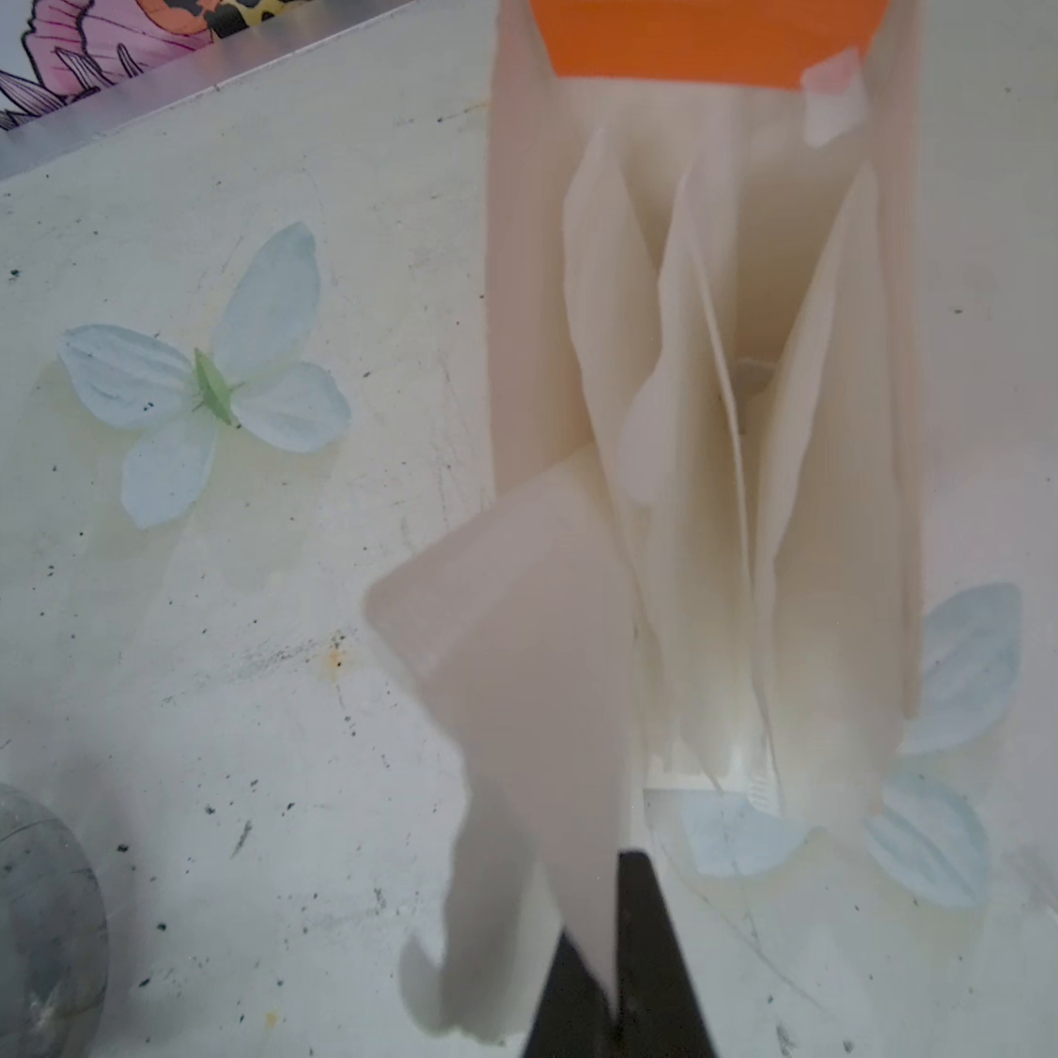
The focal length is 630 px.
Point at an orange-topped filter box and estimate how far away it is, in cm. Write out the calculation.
Pixel: (736, 10)
Endpoints: (532, 9), (884, 12)
Size in the image = √((884 − 532)² + (12 − 9)²) = 352 px
True size ≈ 4.7 cm
Depth = focal length × true size ÷ size in the image = 630 × 4.7 ÷ 352 = 8.4 cm
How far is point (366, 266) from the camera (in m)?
0.230
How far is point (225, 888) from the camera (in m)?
0.202
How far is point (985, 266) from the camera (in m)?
0.204
